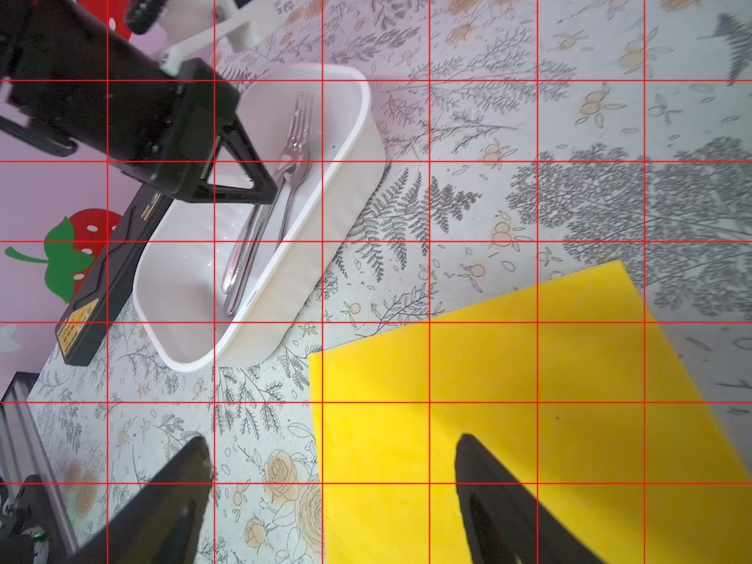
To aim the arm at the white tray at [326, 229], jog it 0.2 cm to the left and 1.1 cm up.
